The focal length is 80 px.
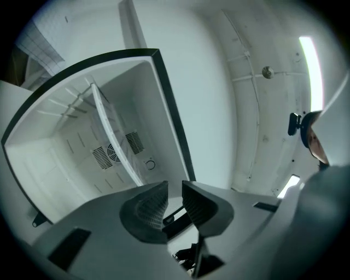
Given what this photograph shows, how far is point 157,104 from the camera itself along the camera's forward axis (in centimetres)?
16.4

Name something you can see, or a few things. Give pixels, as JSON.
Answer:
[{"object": "clear shelf", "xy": [112, 136]}]

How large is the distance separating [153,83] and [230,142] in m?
1.978

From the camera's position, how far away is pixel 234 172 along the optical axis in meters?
2.200

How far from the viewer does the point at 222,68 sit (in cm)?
110.5

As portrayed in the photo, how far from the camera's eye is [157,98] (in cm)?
15.3

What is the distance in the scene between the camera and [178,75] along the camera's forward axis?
0.748 metres

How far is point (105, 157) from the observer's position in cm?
27.3

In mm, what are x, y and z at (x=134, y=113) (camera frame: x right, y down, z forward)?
(-160, -108, 297)

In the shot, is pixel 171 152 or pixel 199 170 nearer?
pixel 171 152

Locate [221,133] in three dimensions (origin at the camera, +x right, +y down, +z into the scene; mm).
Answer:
(814, -128, 1343)

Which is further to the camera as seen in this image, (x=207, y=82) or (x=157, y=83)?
(x=207, y=82)

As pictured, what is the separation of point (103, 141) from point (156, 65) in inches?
12.37

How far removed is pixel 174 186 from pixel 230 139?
5.925 ft

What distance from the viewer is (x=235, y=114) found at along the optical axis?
1.587 metres

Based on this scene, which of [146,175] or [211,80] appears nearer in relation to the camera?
[146,175]

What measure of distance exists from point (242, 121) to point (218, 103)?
3.213 ft

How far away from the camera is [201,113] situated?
1005mm
